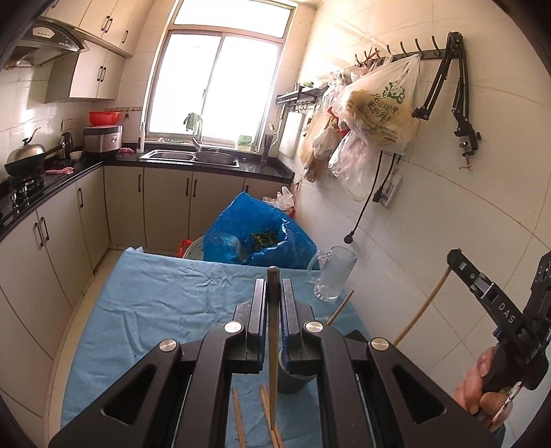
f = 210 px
Is point (379,142) less than 0.95 feet from the camera?
=> No
Okay, point (121,211) versus point (248,135): which one's closer to the camera?
=> Point (121,211)
whats closer to the camera point (297,210) or point (250,92)
=> Point (297,210)
